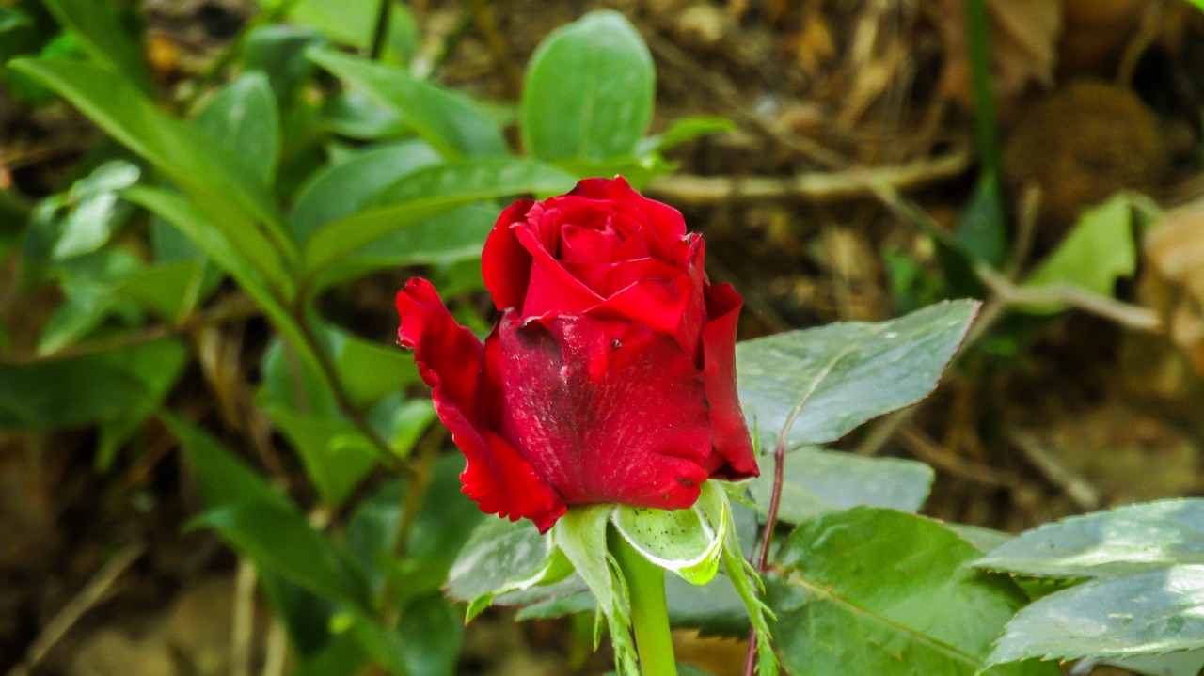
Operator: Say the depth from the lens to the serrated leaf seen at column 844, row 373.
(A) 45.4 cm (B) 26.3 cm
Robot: B
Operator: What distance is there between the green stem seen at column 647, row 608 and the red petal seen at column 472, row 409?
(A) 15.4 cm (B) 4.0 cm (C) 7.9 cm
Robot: B
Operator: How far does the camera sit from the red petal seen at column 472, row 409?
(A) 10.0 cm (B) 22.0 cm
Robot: B
